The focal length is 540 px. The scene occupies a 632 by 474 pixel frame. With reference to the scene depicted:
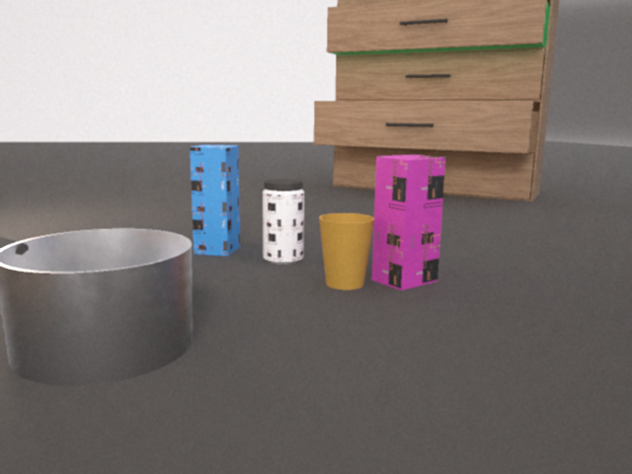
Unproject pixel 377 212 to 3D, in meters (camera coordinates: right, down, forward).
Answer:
(0.096, -0.038, 0.849)

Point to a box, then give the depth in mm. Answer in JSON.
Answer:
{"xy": [215, 198], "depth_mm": 997}

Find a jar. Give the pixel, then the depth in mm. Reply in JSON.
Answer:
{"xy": [282, 220], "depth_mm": 944}

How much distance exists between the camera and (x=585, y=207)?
5.334 ft

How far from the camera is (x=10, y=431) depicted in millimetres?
452

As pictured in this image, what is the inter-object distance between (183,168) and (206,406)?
7.410ft

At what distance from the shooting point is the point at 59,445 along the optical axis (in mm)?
433

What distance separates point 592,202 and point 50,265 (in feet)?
5.29

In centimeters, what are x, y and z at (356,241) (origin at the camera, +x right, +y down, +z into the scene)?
(6.1, 0.7, 80.7)

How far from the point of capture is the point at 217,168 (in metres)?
0.98

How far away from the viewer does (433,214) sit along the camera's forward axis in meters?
0.84

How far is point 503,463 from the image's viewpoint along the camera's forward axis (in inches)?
16.47

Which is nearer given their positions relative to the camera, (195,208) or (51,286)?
(51,286)

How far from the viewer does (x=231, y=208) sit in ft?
3.35

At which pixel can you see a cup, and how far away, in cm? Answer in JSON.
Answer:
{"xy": [346, 248], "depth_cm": 80.8}

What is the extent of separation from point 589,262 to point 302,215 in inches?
21.24

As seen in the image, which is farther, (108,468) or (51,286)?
(51,286)

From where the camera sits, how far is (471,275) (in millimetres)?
917

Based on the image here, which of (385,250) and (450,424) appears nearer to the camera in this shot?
(450,424)

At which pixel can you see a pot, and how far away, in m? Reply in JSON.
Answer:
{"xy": [96, 305], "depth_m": 0.513}

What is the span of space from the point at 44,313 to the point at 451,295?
0.55 meters
